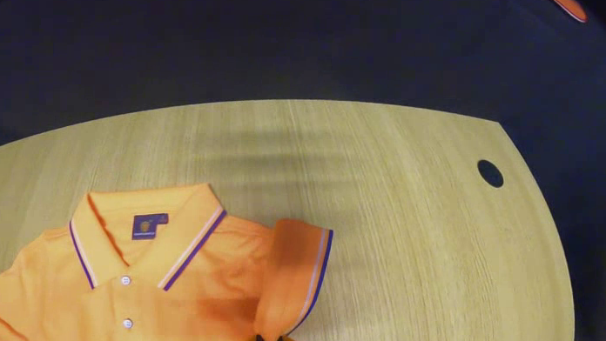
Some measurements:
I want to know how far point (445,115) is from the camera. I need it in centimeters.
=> 44.7 cm
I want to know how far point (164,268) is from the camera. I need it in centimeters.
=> 21.8 cm
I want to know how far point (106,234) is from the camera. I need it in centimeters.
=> 22.8 cm
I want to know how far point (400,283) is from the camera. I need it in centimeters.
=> 24.9 cm
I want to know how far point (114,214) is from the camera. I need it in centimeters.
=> 24.7 cm
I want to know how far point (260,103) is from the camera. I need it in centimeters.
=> 39.6 cm
